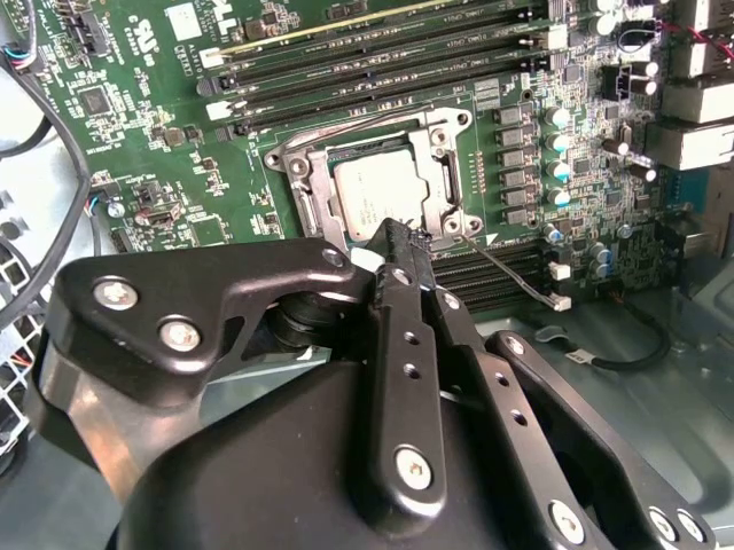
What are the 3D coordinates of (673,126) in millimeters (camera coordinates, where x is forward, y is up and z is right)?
(208, 68, 143)

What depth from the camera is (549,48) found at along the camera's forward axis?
19.6cm

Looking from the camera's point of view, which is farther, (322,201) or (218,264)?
(322,201)

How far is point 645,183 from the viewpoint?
0.237 m

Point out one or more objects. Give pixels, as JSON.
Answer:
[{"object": "thin wire locking lever", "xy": [510, 274]}]

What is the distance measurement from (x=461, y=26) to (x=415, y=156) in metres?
0.059

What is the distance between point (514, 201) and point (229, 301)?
18.3cm

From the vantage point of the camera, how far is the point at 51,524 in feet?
0.682

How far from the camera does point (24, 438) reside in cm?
25.2

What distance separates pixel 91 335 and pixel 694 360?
9.72 inches

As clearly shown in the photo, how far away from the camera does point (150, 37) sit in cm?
20.1

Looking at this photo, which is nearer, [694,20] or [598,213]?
[694,20]

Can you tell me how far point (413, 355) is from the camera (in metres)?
0.090

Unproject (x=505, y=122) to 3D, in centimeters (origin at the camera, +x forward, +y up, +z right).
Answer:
(21.8, 7.3, 6.7)

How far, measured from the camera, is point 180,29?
19.9cm

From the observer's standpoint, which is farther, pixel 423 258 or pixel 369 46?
pixel 369 46

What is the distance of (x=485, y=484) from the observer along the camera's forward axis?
0.075m

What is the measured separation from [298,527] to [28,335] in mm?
264
